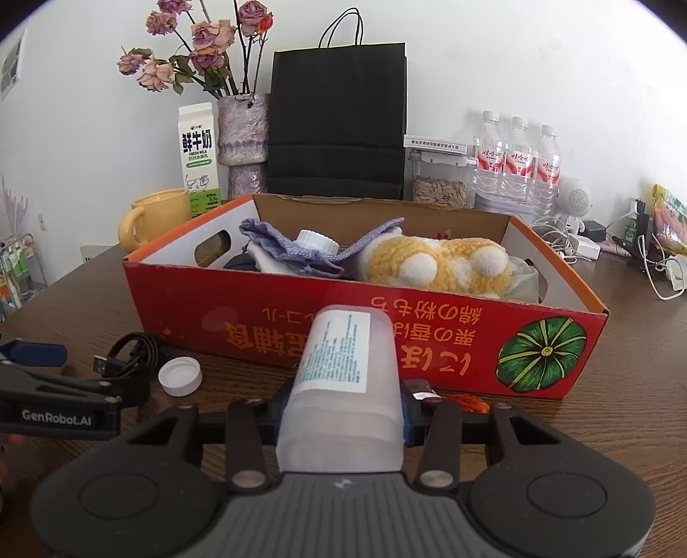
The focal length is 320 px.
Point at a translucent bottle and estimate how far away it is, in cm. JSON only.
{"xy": [342, 421], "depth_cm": 8.5}
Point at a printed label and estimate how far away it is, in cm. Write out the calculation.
Pixel: (337, 347)
Endpoints: (303, 351), (368, 355)
Size in pixels = sqrt((368 - 303)^2 + (355 - 351)^2) = 65 px
Actual size ≈ 2.4 cm
Depth = focal length * actual size / size in pixels = 320 * 2.4 / 65 = 11.8 cm
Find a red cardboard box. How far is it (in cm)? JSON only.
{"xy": [466, 344], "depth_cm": 16.9}
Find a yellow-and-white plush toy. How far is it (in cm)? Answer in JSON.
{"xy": [463, 266], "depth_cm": 19.0}
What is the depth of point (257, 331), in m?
0.19
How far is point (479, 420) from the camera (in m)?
0.09
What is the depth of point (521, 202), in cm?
48.1
